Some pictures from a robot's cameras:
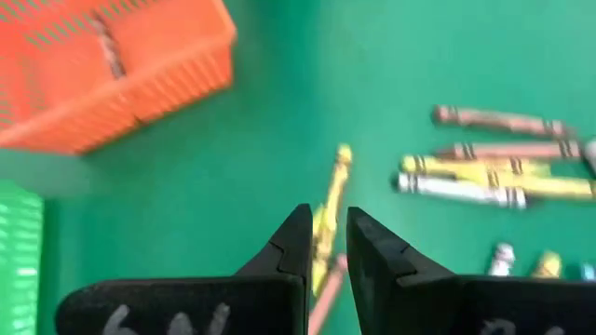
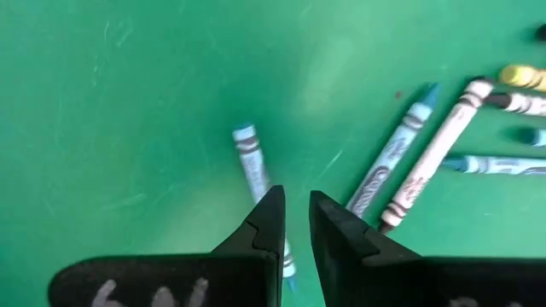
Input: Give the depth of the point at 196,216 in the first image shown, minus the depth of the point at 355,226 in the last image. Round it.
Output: 0.13 meters
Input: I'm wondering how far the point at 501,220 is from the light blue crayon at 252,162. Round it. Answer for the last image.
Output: 0.14 meters
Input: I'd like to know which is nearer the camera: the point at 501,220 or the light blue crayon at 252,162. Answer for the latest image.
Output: the light blue crayon at 252,162
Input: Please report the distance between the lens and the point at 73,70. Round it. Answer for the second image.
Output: 0.10 meters
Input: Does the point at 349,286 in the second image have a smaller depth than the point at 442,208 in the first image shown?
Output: yes
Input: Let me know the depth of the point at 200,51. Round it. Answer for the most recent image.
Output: 0.11 meters
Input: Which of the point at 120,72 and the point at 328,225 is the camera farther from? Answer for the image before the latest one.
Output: the point at 120,72
